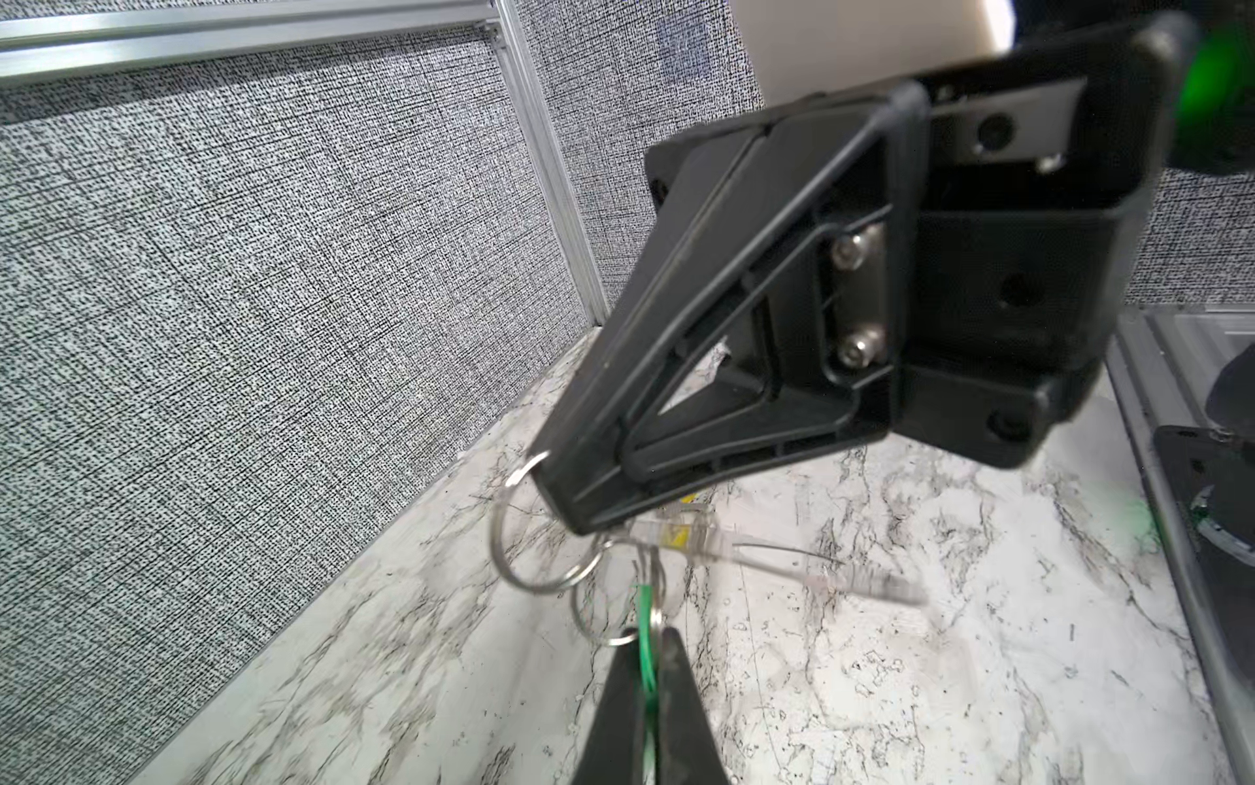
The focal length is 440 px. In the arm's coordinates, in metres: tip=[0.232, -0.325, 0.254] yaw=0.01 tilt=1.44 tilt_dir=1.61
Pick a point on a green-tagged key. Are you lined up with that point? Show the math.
Green-tagged key: pixel (646, 612)
Spot straight below the gripper: (642, 656)
Gap right in the image ≈ 0.003 m
Gap up in the image ≈ 0.003 m
Image right, in the arm's axes = (cos(yaw), sin(yaw)) = (cos(0.01), sin(0.01)) = (1.000, 0.010)
Image up, in the arm's axes = (-sin(yaw), cos(yaw)) = (-0.010, 1.000)
Move = gap right × image right + gap up × image up = 0.003 × (1.000, 0.010) + 0.003 × (-0.010, 1.000) = (0.003, 0.003) m
Target = tip + move = (0.232, -0.325) + (0.003, 0.003) = (0.235, -0.322) m
Length of the move = √(0.003² + 0.003²) = 0.004 m
Lined up (within 0.02 m)? 0.004 < 0.02, so yes
